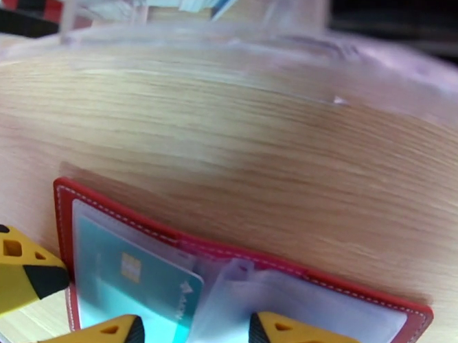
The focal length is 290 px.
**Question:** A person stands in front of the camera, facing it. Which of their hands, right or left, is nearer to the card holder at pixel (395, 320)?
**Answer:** Left

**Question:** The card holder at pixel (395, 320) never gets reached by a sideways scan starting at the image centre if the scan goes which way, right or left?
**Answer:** Left

